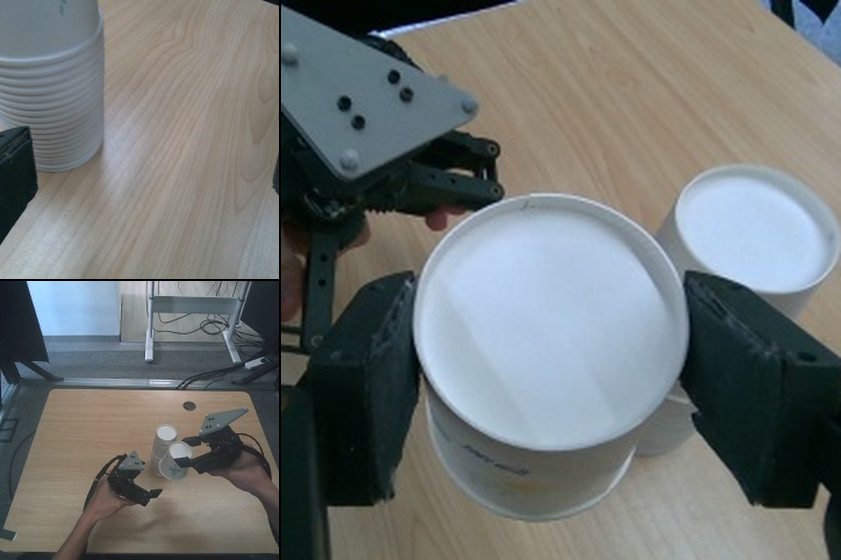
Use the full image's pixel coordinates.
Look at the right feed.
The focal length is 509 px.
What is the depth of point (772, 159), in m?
0.422
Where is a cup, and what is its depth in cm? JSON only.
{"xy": [536, 447], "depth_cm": 8.1}
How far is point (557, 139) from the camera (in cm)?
43.9
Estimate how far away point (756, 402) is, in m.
0.075
